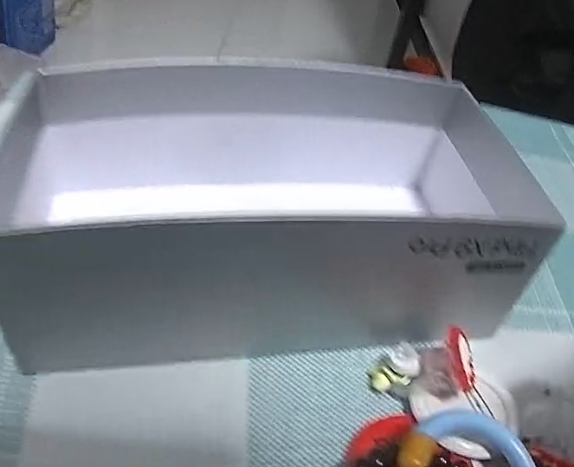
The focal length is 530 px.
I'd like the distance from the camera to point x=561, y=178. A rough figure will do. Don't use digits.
thirty centimetres

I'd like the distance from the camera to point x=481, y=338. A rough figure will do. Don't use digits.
twenty centimetres

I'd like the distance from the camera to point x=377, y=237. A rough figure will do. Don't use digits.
fifteen centimetres

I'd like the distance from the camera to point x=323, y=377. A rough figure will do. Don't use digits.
eighteen centimetres

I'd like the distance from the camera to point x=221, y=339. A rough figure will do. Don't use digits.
seventeen centimetres

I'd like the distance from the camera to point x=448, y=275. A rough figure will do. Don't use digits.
seventeen centimetres

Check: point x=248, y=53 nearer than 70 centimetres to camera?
no

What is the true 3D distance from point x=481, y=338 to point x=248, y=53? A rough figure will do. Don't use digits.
one hundred twenty-five centimetres

